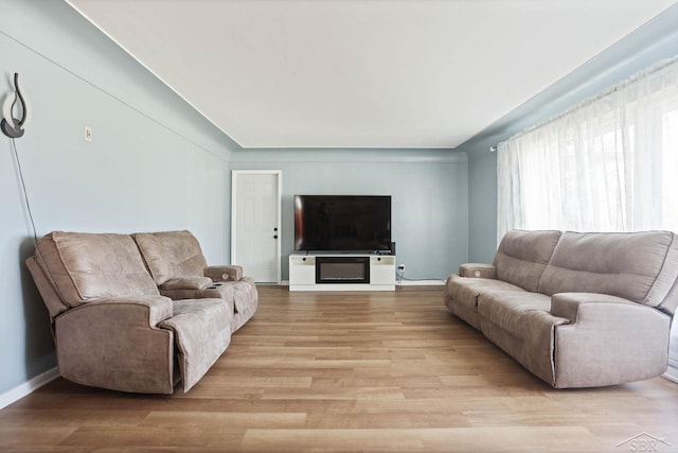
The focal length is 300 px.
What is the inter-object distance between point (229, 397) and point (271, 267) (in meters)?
3.84

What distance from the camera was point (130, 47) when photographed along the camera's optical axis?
2.34 m

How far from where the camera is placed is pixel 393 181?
5770 mm

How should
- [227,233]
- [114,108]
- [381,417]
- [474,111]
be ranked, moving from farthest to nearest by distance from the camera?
[227,233]
[474,111]
[114,108]
[381,417]

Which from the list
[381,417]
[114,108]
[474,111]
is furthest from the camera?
[474,111]

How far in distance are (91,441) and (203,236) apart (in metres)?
3.36

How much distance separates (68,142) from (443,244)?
18.0 ft

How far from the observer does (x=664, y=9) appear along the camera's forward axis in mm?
1925

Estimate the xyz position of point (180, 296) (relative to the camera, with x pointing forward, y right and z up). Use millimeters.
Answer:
(2758, -1439, -635)

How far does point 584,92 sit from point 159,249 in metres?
4.55

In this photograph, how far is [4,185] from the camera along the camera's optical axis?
1862mm

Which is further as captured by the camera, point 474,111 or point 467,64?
point 474,111

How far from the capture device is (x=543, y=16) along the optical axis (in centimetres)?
198

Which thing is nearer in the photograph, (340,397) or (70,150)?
(340,397)

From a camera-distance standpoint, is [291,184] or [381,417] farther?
[291,184]

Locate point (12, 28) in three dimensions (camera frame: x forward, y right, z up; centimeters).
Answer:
(188, -202, 123)

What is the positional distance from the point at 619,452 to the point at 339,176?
4.93m

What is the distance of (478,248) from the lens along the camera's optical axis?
17.8ft

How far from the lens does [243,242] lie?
5.71m

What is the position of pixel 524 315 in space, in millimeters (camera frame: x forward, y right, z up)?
(2225, 1363, -652)

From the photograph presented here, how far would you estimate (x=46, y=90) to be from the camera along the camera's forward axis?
2.14 metres

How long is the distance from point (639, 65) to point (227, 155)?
5459 millimetres

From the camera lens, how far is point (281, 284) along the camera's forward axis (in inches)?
223
